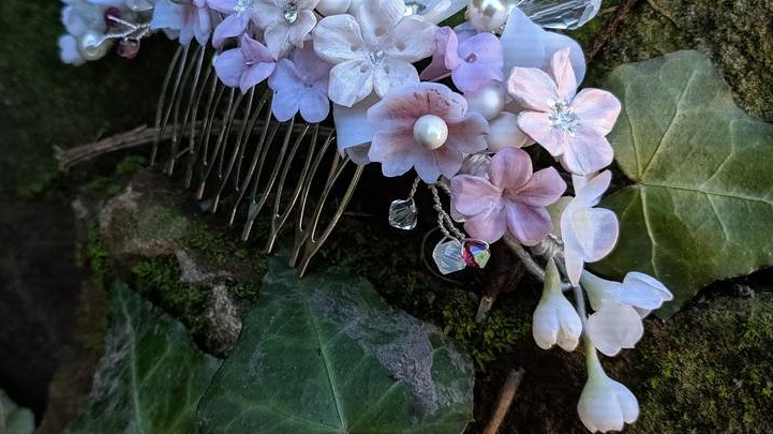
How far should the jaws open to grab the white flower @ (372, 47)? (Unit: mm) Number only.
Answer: 25
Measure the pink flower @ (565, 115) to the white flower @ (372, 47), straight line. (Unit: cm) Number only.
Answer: 5
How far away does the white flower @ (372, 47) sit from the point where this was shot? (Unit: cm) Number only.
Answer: 23
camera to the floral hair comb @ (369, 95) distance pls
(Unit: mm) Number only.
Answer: 228
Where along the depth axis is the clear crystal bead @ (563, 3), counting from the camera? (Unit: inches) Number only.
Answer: 9
